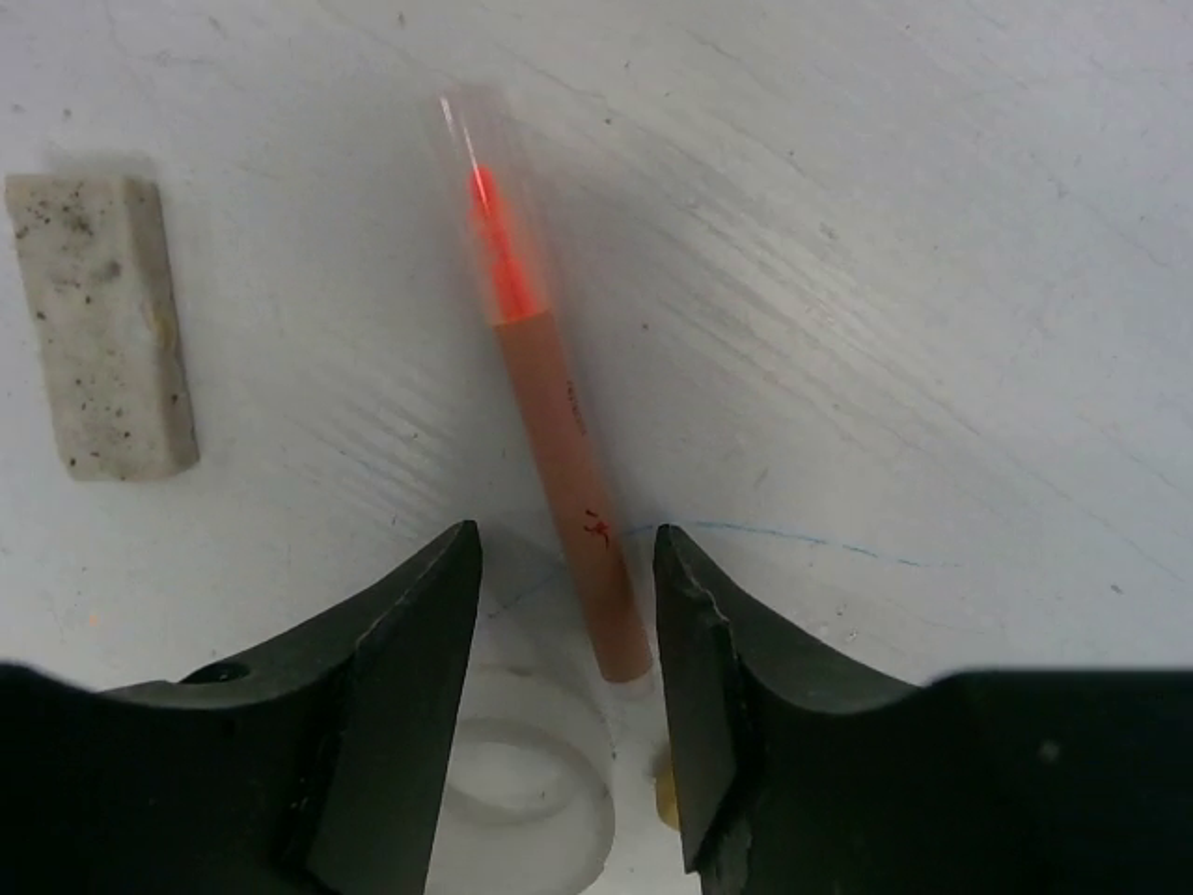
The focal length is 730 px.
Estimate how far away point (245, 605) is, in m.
0.154
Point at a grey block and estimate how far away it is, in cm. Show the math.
Position in the image: (94, 256)
Edge pixels: (79, 177), (125, 479)
Size in pixels = √((125 − 79)² + (479 − 177)²) = 305 px
Physical size ≈ 5.3 cm
Depth = focal length × physical size ÷ size in pixels = 730 × 5.3 ÷ 305 = 12.7 cm
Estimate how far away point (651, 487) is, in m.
0.148
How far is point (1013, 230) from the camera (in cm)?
13.4
